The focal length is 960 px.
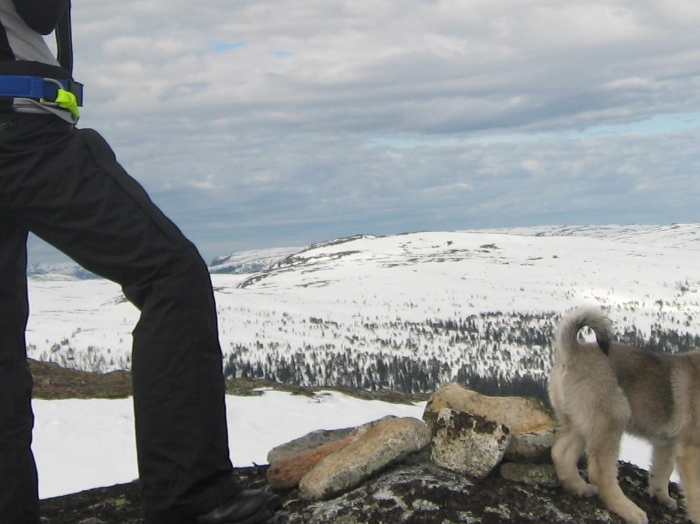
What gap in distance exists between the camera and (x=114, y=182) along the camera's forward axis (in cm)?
554

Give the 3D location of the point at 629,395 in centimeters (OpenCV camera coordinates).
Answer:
(228, 107, 782)

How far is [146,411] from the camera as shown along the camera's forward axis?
18.3 ft

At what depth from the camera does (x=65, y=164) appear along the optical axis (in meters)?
5.45

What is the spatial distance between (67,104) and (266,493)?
258 cm

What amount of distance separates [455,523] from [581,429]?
200 centimetres

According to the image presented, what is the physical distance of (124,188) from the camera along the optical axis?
557cm

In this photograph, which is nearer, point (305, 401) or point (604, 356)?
point (604, 356)

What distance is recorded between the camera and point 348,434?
7.53 meters

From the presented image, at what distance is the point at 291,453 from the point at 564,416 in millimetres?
2013

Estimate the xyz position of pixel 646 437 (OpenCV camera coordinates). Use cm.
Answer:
(242, 141, 789)

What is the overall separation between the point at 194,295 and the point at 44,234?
93 centimetres

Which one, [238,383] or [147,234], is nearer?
[147,234]

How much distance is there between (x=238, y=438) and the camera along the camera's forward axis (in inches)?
1229

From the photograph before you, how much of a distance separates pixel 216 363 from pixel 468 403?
7.65ft

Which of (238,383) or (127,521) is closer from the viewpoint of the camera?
(127,521)

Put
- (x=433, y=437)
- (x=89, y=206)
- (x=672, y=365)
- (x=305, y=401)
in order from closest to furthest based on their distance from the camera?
(x=89, y=206) → (x=433, y=437) → (x=672, y=365) → (x=305, y=401)

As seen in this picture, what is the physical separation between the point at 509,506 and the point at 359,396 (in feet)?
142

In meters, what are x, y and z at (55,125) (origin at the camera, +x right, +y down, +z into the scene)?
(-1.68, -0.79, 5.57)

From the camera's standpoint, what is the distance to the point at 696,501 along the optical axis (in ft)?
22.8

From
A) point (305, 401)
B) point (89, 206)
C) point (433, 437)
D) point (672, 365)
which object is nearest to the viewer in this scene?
point (89, 206)

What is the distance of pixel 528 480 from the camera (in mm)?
6849

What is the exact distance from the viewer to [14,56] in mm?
5648
